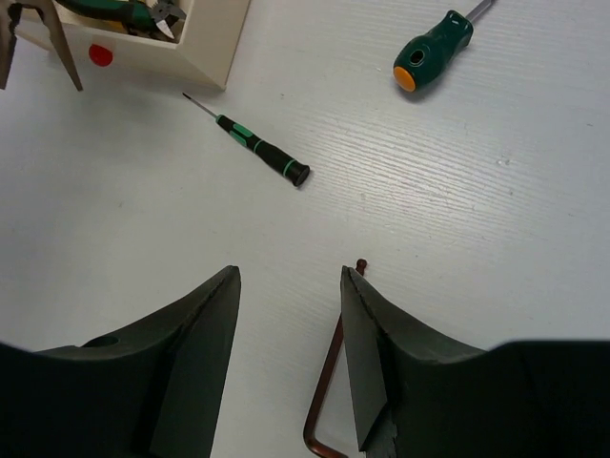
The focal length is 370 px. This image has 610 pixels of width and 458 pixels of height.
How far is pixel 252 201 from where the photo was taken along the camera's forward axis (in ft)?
1.071

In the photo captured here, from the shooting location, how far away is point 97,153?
37.6cm

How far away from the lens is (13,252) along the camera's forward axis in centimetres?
40.0

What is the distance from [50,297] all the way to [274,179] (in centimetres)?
27.0

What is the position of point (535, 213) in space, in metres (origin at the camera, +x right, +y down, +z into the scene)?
(0.165, -0.015, 0.266)

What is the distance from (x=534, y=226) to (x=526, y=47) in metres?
0.133

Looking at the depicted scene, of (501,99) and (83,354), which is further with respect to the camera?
(501,99)

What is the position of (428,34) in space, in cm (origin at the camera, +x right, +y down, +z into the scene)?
(8.8, -14.3, 26.6)

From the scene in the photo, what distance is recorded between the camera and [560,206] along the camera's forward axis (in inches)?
10.30

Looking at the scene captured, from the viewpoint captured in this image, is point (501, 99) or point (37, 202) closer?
point (501, 99)

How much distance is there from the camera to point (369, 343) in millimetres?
86

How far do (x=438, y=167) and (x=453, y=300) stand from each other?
0.331 feet

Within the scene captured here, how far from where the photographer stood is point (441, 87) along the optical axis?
288mm

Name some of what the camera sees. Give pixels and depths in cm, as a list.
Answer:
- thin green screwdriver (257, 148): 31.5 cm
- dark hex key (325, 380): 29.9 cm

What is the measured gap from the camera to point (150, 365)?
6.4 cm

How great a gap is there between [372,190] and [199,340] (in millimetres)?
229

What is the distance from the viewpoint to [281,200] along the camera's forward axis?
0.319 m

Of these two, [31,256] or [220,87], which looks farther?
[31,256]
